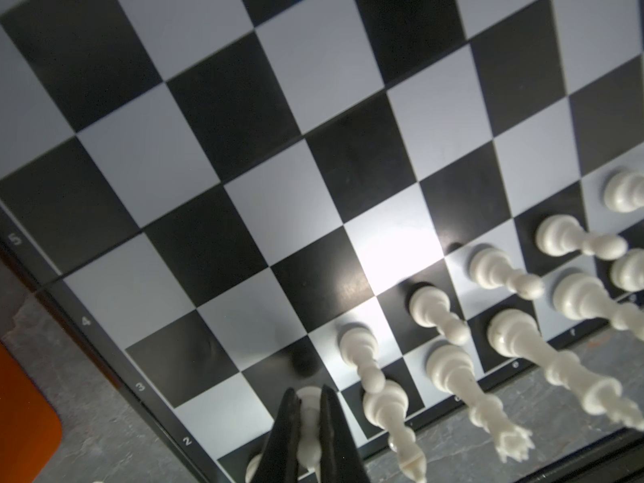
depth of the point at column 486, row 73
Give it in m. That's 0.097 metres.
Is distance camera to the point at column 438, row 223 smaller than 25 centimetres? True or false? True
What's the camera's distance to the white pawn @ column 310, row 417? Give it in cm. Looks like 8.9 centimetres.
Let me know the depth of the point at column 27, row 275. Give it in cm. Looks like 8.8 centimetres.
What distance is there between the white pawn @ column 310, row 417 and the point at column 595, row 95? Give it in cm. approx 15.1 centimetres
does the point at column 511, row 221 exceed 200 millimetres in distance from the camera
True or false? False
